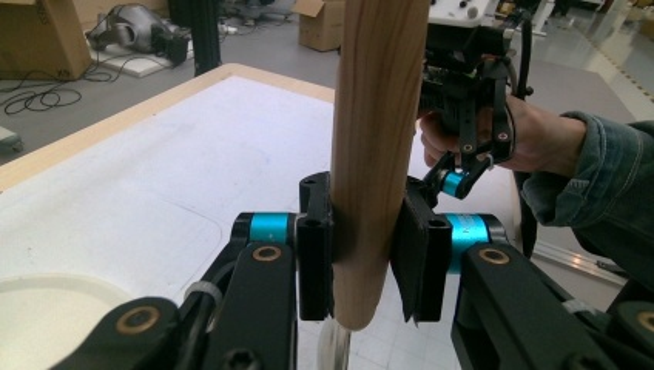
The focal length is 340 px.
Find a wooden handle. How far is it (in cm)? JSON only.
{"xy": [384, 34], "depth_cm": 6.8}
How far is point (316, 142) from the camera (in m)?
0.482
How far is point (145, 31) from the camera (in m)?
2.152
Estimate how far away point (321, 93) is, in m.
0.644
